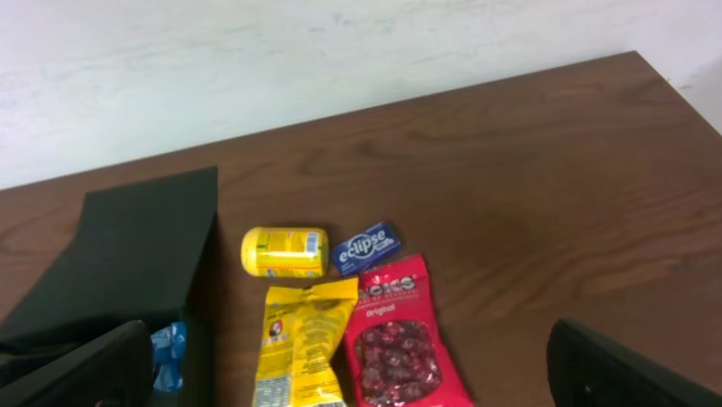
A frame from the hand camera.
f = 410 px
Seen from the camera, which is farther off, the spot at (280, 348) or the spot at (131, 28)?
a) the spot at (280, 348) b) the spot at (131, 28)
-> b
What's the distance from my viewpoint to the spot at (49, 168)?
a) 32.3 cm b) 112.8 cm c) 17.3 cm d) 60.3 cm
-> d
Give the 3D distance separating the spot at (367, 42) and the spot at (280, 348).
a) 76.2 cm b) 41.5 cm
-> b
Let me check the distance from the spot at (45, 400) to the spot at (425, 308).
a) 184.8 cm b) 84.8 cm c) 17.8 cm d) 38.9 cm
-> d
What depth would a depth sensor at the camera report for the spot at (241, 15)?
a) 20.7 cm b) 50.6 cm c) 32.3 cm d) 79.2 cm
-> b
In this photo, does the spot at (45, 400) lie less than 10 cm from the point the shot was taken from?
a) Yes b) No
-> a
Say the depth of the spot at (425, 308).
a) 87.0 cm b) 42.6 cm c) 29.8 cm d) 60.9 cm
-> b
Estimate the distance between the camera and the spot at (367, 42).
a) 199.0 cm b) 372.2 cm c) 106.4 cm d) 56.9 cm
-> d
